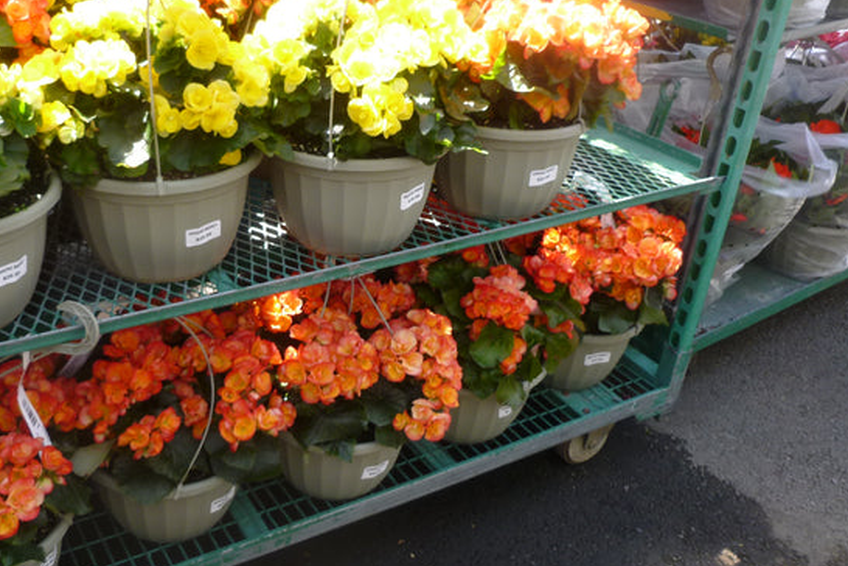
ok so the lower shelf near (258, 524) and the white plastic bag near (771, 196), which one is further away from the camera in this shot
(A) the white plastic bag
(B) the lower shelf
(A)
